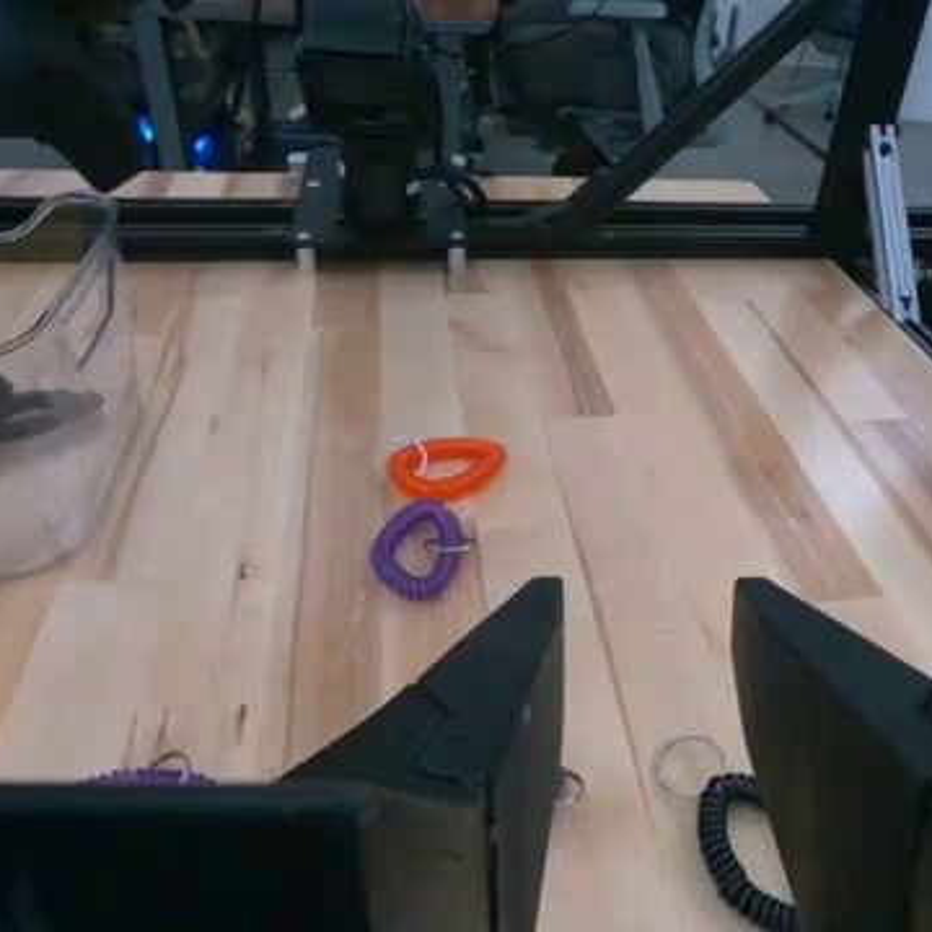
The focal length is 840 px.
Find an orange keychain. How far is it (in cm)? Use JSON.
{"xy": [477, 451], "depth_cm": 43.8}
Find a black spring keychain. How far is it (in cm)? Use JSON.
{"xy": [731, 788], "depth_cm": 29.4}
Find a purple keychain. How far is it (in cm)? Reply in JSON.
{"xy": [412, 586], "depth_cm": 36.0}
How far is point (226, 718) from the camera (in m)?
0.307
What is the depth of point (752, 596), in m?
0.101
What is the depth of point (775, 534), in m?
0.413
